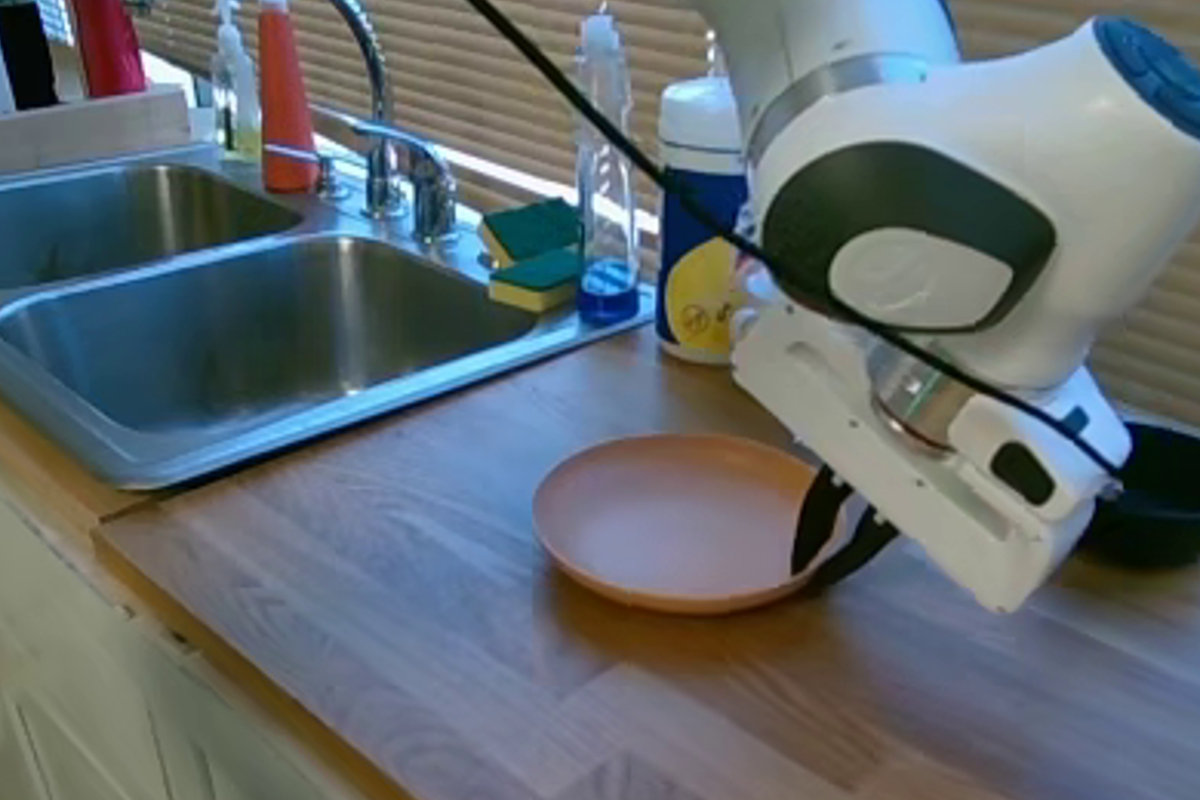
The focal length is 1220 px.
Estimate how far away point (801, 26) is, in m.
0.478
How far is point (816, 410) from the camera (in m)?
0.620
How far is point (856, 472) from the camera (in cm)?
62.0
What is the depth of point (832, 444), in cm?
62.3
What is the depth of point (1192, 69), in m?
0.449
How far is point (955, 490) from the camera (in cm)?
58.6
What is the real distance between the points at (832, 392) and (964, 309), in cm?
14.7
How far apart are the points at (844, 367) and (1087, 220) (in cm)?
16.0
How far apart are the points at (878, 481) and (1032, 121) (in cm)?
21.7
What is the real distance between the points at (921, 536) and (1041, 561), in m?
0.067
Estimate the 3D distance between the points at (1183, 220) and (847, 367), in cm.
17.4
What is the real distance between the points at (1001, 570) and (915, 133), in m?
0.236
